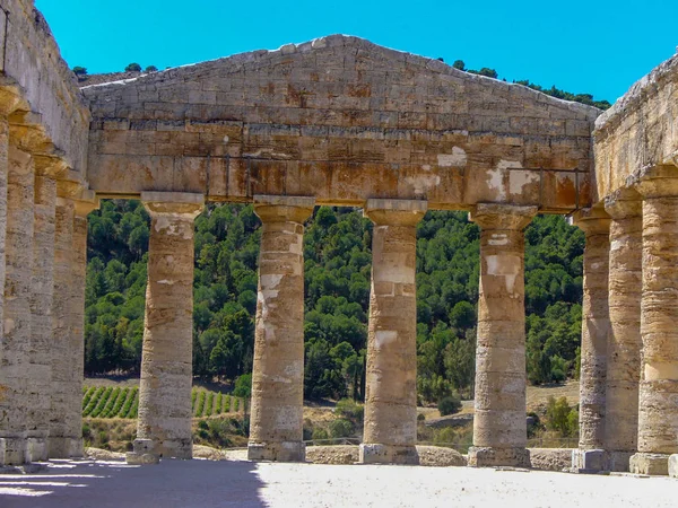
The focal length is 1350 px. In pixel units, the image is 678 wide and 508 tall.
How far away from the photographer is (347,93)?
3553 cm

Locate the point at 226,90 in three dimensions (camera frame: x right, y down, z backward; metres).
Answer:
(-2.96, -4.30, -35.44)

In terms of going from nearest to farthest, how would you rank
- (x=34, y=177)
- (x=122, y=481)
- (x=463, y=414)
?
(x=122, y=481)
(x=34, y=177)
(x=463, y=414)

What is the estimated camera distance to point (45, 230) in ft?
102

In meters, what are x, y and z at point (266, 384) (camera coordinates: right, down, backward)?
(-1.87, 3.35, -34.53)

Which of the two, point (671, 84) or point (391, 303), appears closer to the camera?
point (671, 84)

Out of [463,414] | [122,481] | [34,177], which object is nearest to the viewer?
[122,481]

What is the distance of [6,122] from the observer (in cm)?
2542

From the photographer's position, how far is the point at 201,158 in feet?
116

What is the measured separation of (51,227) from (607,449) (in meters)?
14.7

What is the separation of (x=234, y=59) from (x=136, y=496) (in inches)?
625

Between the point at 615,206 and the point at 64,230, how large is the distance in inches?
548

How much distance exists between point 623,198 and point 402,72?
6.87 m

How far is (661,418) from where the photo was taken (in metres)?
29.6

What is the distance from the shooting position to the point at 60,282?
34.5m

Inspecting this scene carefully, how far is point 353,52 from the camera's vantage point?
35.6m

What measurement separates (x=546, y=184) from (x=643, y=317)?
640 centimetres

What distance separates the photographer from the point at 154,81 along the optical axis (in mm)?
35344

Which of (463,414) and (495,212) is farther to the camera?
(463,414)

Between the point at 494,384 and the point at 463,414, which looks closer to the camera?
the point at 494,384

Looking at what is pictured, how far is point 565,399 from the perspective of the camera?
2660 inches

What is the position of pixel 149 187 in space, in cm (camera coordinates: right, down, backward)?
(-494, -173, -3516)

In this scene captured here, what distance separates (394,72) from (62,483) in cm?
1568
